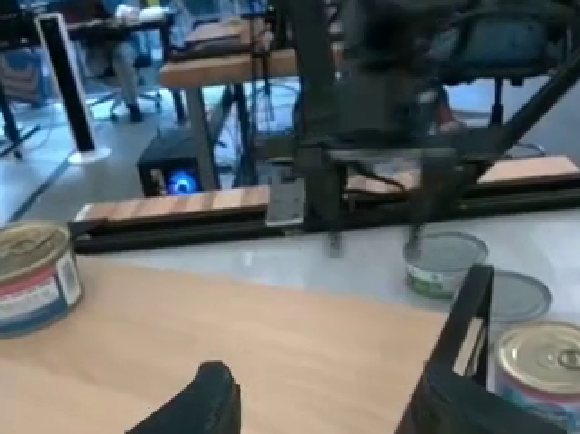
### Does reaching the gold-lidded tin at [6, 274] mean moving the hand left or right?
left

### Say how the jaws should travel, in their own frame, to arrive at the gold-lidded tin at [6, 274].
16.9 centimetres left / 5.3 centimetres down / 23.4 centimetres forward

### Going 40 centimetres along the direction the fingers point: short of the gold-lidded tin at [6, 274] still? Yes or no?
no

